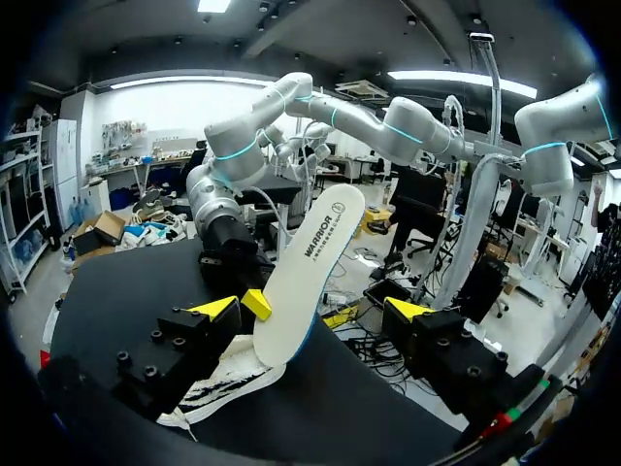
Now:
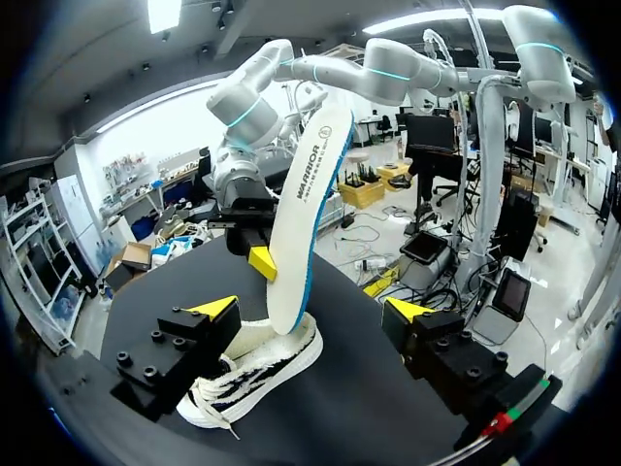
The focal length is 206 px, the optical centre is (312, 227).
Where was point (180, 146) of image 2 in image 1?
[182, 130]
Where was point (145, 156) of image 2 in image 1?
[145, 129]
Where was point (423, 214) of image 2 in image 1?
[393, 262]
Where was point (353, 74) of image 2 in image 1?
[372, 127]
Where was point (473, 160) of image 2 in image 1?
[454, 223]
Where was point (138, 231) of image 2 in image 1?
[114, 200]
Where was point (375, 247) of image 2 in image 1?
[338, 283]
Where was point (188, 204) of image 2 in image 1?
[173, 193]
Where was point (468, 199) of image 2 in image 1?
[440, 258]
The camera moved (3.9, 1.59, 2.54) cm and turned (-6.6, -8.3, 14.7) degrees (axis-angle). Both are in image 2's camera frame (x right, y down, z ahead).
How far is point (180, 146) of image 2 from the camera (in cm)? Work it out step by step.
Match in image 1: (182, 130)
Lens distortion: too large to triangulate
Depth ~ 353.5 cm
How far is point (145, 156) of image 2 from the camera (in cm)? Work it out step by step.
Match in image 1: (145, 129)
Lens distortion: too large to triangulate
Depth ~ 309.9 cm
